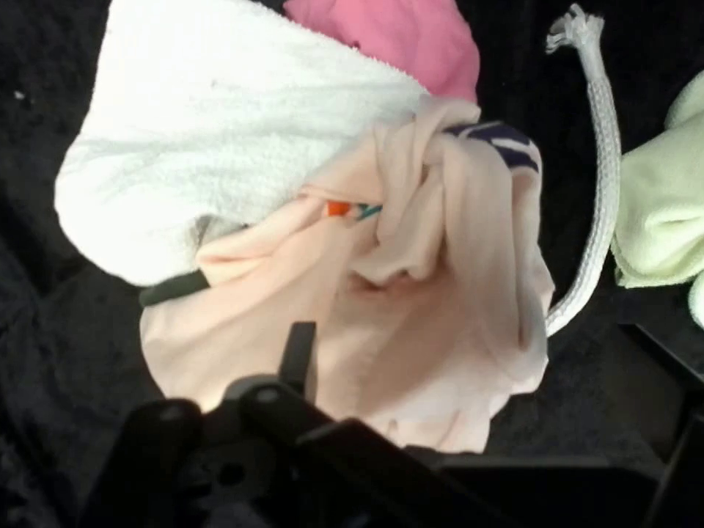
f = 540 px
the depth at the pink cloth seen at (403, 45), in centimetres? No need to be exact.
~27 cm
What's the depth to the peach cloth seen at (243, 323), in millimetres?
~259 mm
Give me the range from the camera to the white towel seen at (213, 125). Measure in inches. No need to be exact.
~10 in
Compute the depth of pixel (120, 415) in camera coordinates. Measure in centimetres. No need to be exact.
~38 cm
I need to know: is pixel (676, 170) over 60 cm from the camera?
no
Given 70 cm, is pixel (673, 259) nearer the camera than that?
yes
